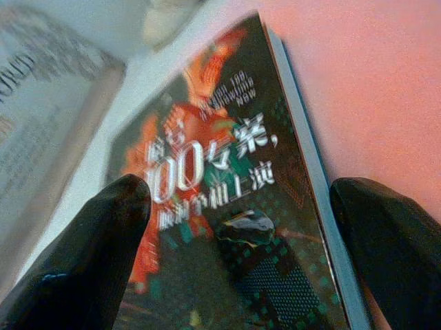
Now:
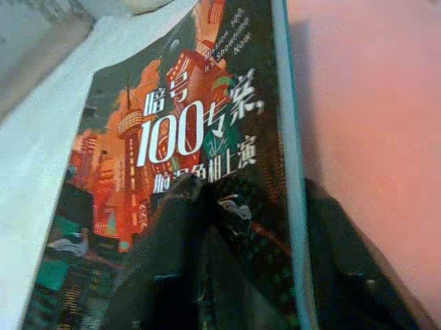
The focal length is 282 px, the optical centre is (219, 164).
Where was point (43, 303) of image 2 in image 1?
out of view
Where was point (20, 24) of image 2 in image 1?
[67, 91]
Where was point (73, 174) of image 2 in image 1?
hidden
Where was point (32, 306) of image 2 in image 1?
out of view
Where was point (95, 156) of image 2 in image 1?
hidden
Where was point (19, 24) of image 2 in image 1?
[67, 91]
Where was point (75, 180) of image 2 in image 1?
hidden
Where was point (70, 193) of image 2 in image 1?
hidden
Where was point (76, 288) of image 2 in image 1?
out of view
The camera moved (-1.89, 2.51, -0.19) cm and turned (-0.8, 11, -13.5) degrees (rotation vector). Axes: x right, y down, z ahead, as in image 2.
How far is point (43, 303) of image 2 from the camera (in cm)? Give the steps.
In image 1: out of view, so can't triangulate
Depth ≈ 13.4 cm
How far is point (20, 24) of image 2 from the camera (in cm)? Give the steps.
In image 1: (67, 91)
Lens distortion: small
Corrected for the turn = (67, 91) rotated by (0.8, -11, 13.5) degrees = (14, 32)
Parallax in y = 32 - 24 = 8 px, too small to triangulate
Depth ≈ 87.5 cm
